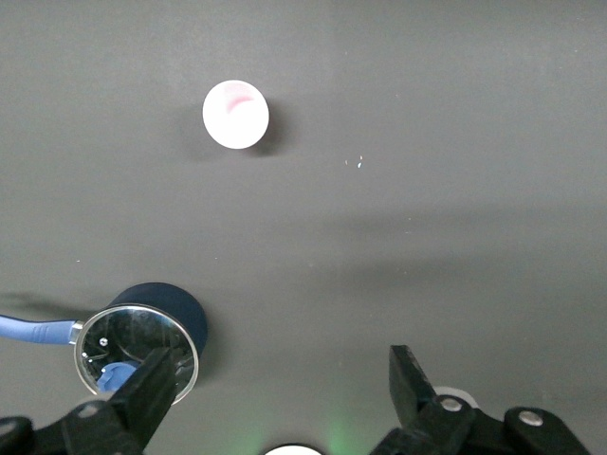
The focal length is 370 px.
Does the cup lie closer than 500 mm to the tips of the claw? Reply YES or NO. Answer: YES
